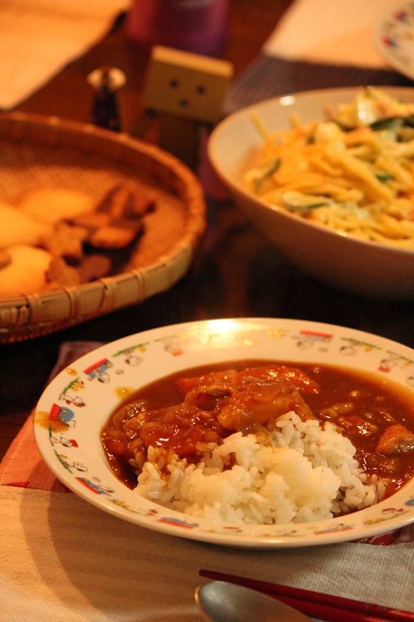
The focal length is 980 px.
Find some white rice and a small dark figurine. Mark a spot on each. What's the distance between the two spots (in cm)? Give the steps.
White rice: pixel (264, 476), depth ≈ 53.7 cm
Small dark figurine: pixel (106, 97), depth ≈ 85.8 cm
Offset in the image plane ≈ 30.2 cm
Depth offset = 85.8 − 53.7 = 32.1 cm
Total distance = √(offset in the image plane² + depth offset²) = √(30.2² + 32.1²) = 44.1 cm
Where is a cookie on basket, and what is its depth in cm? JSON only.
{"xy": [56, 204], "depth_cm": 78.5}
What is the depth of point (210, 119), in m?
0.843
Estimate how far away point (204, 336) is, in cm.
61.9
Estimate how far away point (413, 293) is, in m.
0.682
